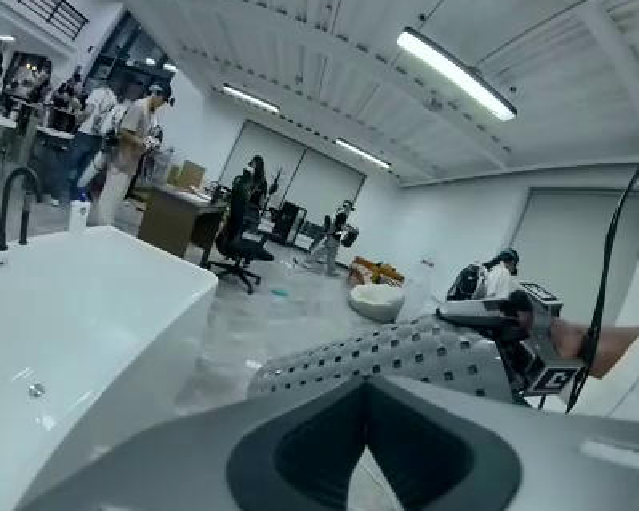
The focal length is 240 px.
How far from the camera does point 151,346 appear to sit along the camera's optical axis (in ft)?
2.082

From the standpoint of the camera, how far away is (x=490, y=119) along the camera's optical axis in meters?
2.108

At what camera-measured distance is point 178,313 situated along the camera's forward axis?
0.813 meters

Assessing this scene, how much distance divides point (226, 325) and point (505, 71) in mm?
3195

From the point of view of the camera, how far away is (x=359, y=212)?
5.412 metres

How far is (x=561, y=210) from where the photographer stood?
185.1 centimetres

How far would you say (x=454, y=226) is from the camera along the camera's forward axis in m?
3.534

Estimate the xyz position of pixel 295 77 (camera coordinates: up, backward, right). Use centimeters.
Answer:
(284.7, -344.6, -48.6)

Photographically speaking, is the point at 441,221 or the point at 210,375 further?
the point at 441,221

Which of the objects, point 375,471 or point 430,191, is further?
point 430,191

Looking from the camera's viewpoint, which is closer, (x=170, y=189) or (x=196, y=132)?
(x=170, y=189)

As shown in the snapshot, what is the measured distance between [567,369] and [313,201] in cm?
558.8

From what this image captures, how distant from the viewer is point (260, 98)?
4.177m

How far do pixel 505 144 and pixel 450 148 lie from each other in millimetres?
1042

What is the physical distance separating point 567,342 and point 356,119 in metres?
4.720

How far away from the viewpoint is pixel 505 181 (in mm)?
2744

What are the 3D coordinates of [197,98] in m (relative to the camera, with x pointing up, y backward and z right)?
(3.654, -5.046, -3.003)

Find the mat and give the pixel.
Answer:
(388, 353)
